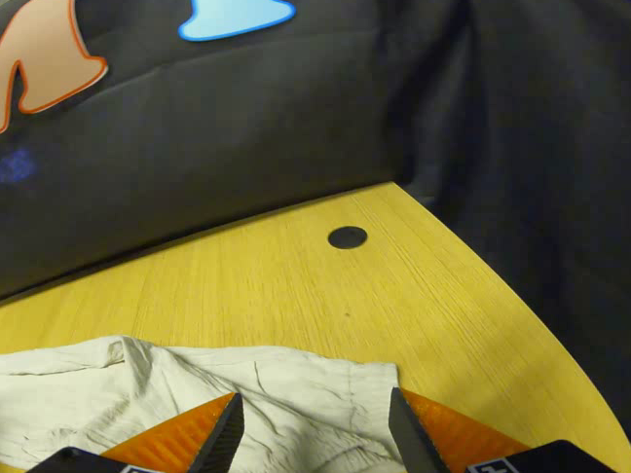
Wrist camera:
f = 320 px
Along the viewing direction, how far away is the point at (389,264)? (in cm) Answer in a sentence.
From the lens, the point at (389,264) is about 38.1 centimeters away.
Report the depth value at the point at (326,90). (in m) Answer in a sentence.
Looking through the camera, the point at (326,90) is about 0.438 meters away.
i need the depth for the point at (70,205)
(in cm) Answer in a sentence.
From the viewpoint of this photo, the point at (70,205) is 39.0 centimeters away.
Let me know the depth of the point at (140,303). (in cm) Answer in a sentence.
The point at (140,303) has a depth from the camera of 38.1 centimeters.
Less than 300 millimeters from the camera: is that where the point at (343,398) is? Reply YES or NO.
YES
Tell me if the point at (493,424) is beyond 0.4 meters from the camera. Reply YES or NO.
NO
